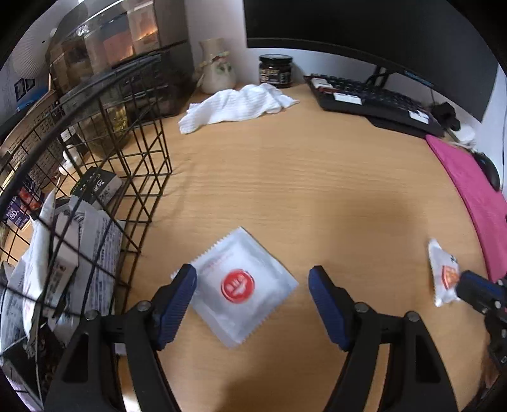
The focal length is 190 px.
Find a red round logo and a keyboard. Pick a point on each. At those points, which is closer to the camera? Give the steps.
Red round logo: at (241, 285), depth: about 12.2 cm
Keyboard: at (374, 101), depth: about 24.0 cm
Comparison: 12.2 < 24.0
Closer: red round logo
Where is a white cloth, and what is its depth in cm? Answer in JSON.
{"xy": [238, 106], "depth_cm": 23.1}
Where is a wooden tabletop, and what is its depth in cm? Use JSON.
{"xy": [285, 177], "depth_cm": 17.5}
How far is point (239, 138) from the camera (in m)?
0.215
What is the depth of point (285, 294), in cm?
11.8
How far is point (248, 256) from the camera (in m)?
0.134
